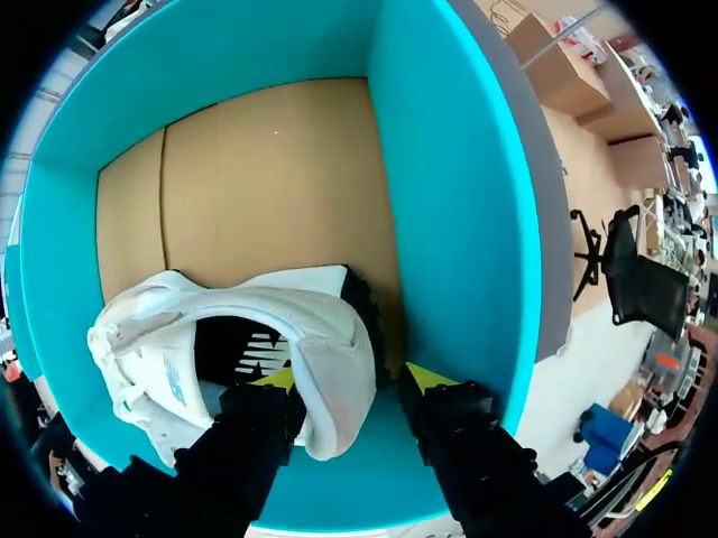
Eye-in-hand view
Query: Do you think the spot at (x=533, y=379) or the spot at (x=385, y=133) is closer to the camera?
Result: The spot at (x=385, y=133).
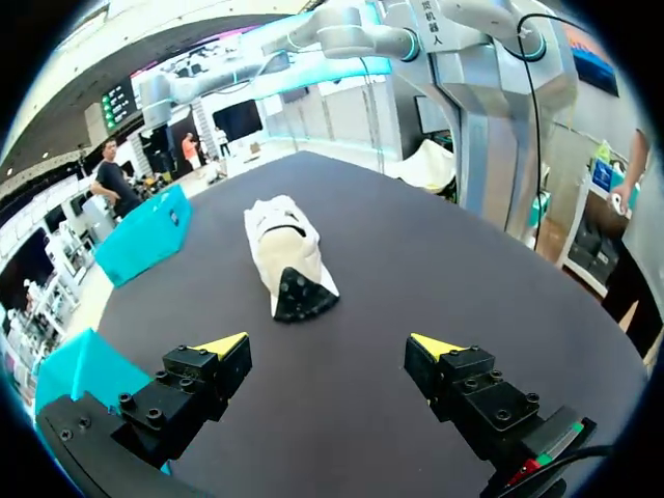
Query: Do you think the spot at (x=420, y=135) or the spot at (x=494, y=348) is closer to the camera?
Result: The spot at (x=494, y=348).
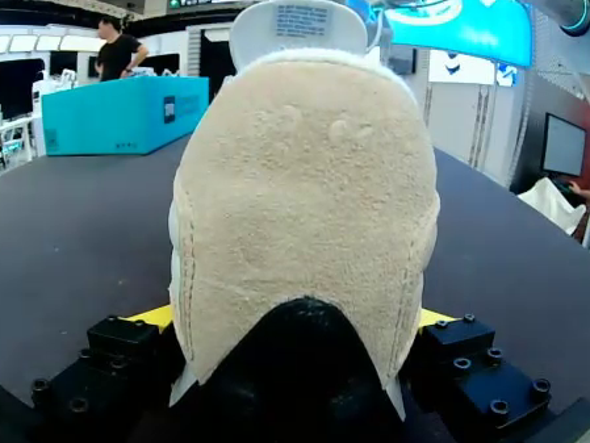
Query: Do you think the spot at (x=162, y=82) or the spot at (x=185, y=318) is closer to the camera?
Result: The spot at (x=185, y=318).
